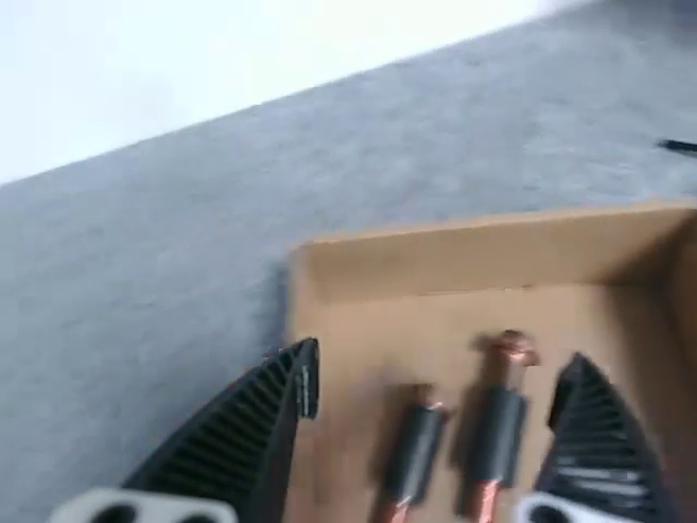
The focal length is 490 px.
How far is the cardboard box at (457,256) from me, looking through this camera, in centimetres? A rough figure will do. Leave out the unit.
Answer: 21
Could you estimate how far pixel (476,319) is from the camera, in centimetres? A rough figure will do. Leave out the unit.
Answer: 22
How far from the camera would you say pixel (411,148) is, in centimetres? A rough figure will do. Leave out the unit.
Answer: 29
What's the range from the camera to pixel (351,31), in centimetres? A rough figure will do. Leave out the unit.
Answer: 31
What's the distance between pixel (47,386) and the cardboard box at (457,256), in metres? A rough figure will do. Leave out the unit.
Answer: 0.22
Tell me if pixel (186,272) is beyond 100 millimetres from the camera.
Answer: Yes
